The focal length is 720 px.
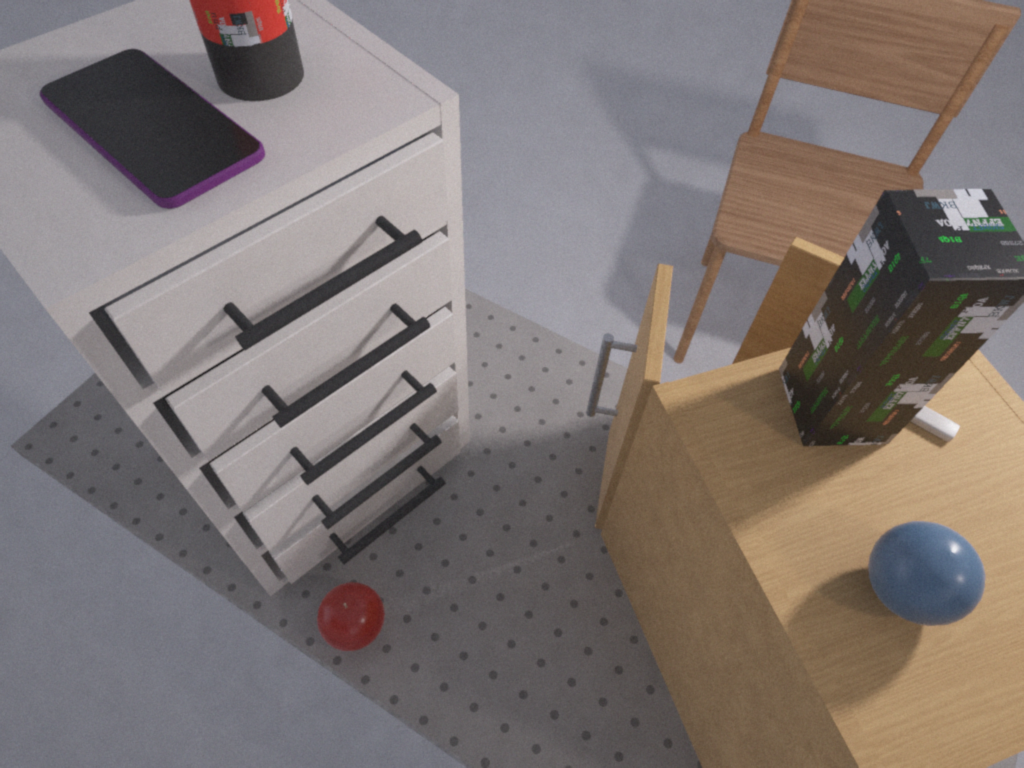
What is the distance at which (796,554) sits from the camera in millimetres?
515

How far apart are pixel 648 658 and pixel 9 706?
1360mm

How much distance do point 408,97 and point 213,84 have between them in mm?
136

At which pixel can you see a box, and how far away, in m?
(903, 314), 0.429 m

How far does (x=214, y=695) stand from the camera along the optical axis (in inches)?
57.32

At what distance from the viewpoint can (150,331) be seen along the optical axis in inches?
17.06

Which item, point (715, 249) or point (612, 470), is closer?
point (612, 470)

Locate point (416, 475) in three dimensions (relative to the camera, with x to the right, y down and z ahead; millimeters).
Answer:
(-111, 106, 839)

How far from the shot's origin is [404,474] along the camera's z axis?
0.81m

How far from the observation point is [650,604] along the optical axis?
74.3 centimetres

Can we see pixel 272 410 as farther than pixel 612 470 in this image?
No

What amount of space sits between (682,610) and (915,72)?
4.683 feet

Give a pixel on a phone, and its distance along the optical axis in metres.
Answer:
(152, 127), 0.463 metres

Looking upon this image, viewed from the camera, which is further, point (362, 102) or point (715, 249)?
point (715, 249)

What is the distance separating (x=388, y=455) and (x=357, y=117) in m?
0.37

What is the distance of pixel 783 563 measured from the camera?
0.51 m

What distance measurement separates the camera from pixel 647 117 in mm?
2545

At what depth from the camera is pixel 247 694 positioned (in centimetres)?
145.9

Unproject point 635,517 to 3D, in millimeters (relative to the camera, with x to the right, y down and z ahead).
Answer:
(122, 132, 717)
